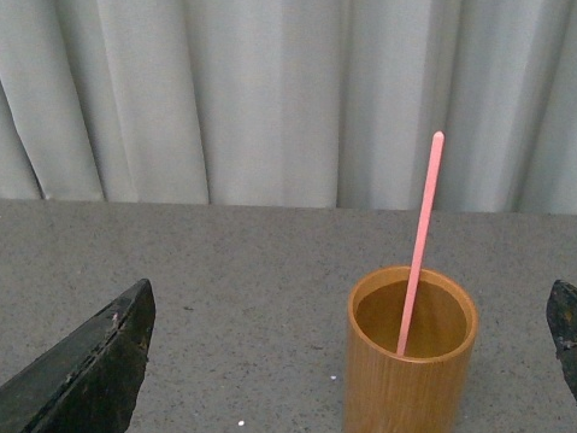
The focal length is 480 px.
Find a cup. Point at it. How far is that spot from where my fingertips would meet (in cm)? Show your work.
Where the fingertips would meet: at (339, 292), depth ≈ 10.0 cm
Cup: at (401, 401), depth ≈ 28.8 cm
Forward = object depth - fingertip depth = 28.8 - 10.0 = 18.8 cm
Right of the fingertips ≈ 5.2 cm
Down from the fingertips ≈ 10.8 cm
Distance = √(forward² + right² + down²) = √(18.8² + 5.2² + 10.8²) = 22.3 cm
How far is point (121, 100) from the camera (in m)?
0.551
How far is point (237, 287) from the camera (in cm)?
50.1
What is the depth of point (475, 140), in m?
0.605
